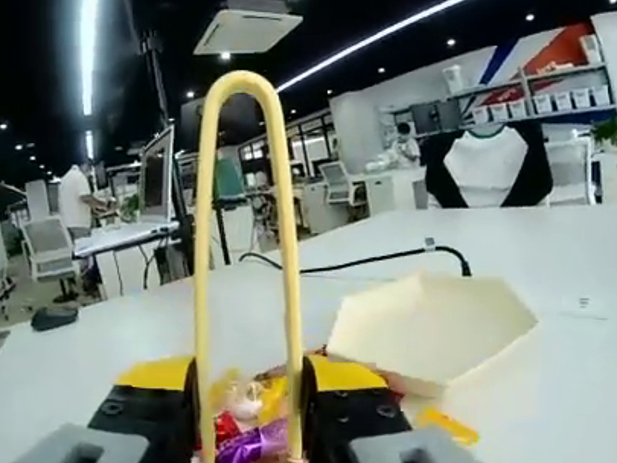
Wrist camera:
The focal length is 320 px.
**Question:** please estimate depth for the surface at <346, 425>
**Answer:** I'd say 6.7 centimeters.

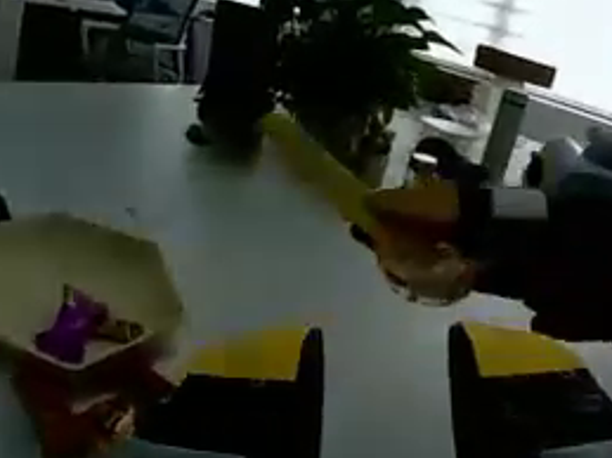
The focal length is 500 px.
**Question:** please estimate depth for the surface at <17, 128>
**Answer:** I'd say 70.6 centimeters.

